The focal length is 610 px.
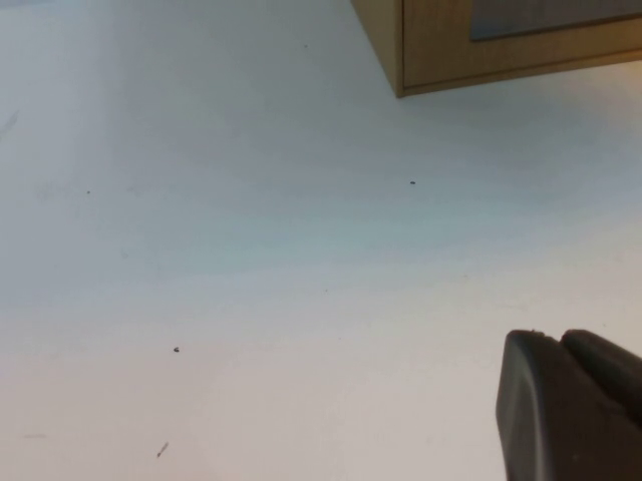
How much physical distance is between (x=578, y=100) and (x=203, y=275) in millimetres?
275

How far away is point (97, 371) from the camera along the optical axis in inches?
10.75

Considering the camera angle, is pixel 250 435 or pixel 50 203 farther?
pixel 50 203

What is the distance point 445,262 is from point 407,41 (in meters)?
0.174

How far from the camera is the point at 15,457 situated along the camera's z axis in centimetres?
24.4

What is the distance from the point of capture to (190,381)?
26.4 cm

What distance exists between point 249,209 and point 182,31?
27.5 centimetres

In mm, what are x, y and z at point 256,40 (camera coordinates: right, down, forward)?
(-50, -177, 520)

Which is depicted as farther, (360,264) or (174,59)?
(174,59)

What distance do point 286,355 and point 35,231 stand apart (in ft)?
0.578

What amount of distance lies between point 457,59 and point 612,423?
0.373 metres

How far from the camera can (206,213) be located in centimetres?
35.0

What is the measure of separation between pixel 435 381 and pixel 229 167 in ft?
0.646

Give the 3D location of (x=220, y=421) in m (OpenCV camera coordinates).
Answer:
(-0.038, 0.071, 0.249)

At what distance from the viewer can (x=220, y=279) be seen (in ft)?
1.017

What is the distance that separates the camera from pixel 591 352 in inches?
4.08

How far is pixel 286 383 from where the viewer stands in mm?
259

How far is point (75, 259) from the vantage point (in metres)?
0.330

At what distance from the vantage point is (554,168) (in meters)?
0.355

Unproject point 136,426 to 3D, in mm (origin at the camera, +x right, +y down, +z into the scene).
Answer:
(-72, 73, 250)
